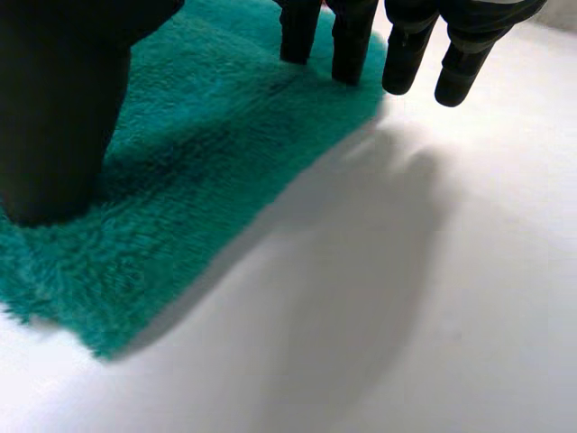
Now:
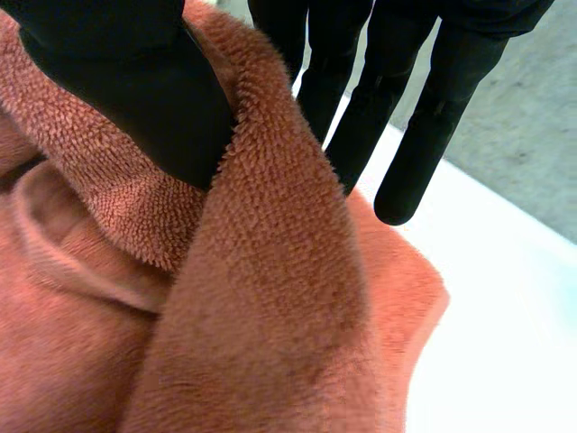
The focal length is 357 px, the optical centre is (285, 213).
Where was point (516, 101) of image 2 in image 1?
out of view
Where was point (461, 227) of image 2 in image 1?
out of view
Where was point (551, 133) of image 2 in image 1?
out of view
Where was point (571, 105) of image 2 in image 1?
out of view
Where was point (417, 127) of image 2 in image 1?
moved
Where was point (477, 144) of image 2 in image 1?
out of view
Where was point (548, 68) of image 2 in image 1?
out of view
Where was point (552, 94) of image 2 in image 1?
out of view
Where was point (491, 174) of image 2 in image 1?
out of view
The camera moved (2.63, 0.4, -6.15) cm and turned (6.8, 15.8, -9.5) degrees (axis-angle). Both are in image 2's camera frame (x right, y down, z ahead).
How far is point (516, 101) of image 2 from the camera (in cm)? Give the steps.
Same point in image 1: out of view, so can't triangulate
Depth ≈ 59.9 cm
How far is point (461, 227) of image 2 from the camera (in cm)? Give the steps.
Same point in image 1: out of view, so can't triangulate
Depth ≈ 40.1 cm
